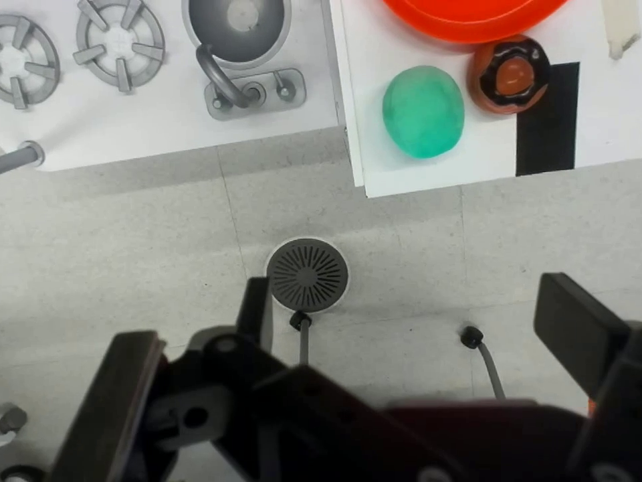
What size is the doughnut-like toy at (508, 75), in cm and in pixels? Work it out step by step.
Physical span ≈ 5.5 cm
Opposite edges: (499, 41), (519, 111)
Apparent span = √((519 - 499)² + (111 - 41)²) = 73 px
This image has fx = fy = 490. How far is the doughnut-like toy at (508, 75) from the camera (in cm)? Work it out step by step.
Depth = focal length · physical span / apparent span = 490 · 5.5 / 73 = 36.9 cm
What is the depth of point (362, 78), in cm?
40.4
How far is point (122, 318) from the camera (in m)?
1.416
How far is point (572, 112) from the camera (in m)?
0.406
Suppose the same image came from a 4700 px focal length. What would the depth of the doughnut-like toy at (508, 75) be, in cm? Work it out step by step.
Depth = focal length · physical span / apparent span = 4700 · 5.5 / 73 = 354.1 cm
